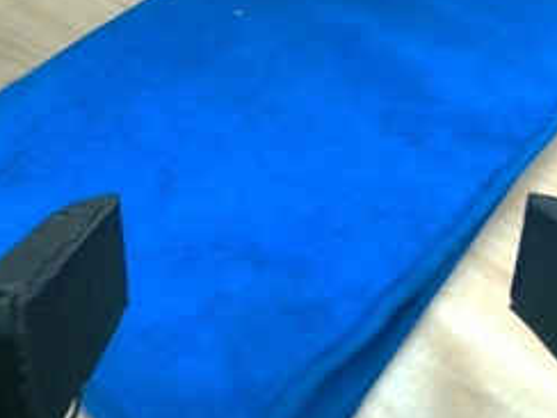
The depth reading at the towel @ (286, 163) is 159 millimetres.
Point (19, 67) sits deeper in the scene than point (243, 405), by 72 millimetres.
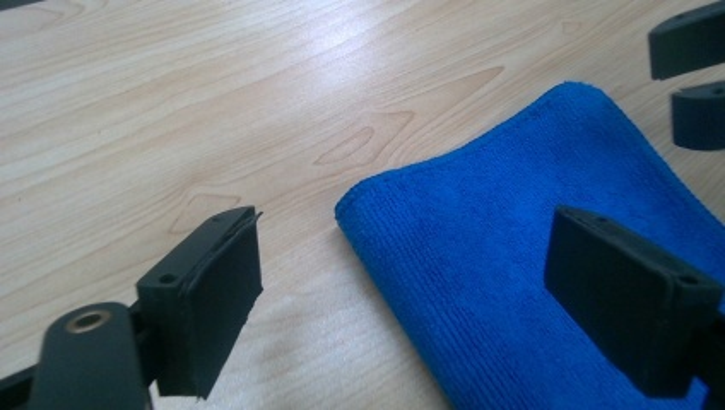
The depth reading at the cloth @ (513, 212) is 165 millimetres.
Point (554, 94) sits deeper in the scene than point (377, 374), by 50 millimetres.
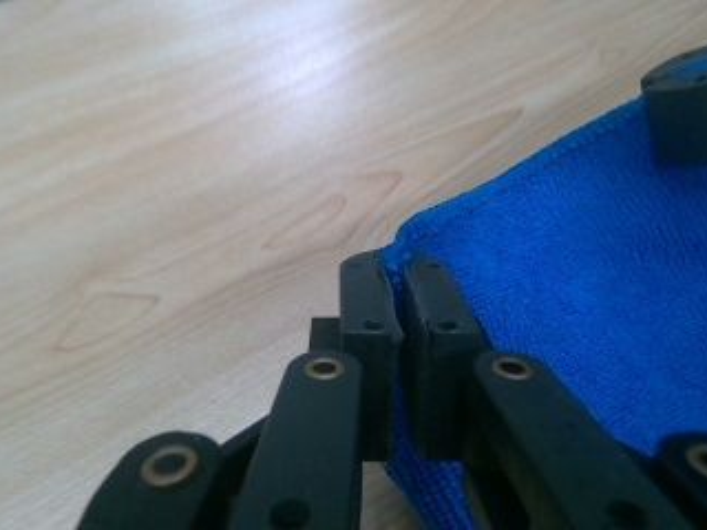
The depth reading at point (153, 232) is 162 millimetres.
